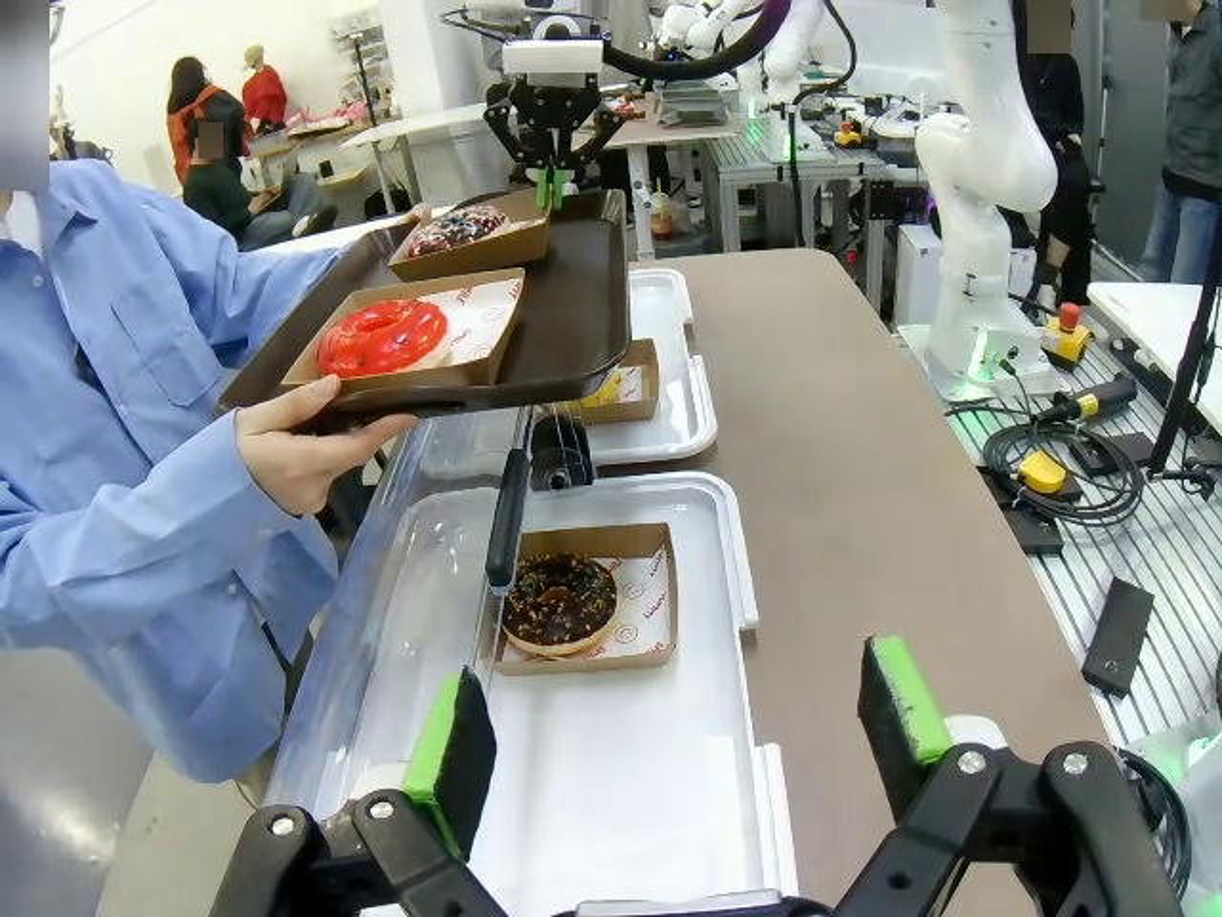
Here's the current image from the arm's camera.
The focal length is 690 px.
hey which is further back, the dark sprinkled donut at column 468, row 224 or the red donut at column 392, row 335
the dark sprinkled donut

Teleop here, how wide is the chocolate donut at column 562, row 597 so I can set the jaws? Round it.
roughly 8 cm

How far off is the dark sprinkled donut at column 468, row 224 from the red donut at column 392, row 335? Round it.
roughly 20 cm

